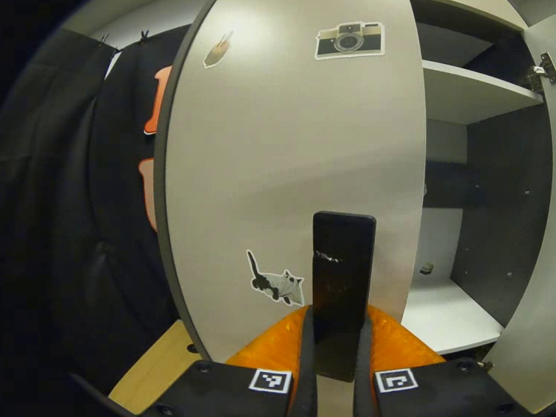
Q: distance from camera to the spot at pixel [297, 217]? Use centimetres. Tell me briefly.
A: From where the picture was taken, the spot at pixel [297, 217] is about 13.9 centimetres away.
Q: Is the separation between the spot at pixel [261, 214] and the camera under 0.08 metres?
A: No
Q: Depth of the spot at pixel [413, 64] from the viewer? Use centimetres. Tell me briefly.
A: The spot at pixel [413, 64] sits 10.2 centimetres from the camera.
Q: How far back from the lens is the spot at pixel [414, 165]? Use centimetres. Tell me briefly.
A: The depth of the spot at pixel [414, 165] is 11.2 centimetres.
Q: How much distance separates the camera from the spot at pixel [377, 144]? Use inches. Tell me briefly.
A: The spot at pixel [377, 144] appears at a camera distance of 4.6 inches.
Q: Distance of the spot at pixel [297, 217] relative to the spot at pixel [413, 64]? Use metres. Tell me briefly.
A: The spot at pixel [413, 64] and the spot at pixel [297, 217] are 0.133 metres apart.
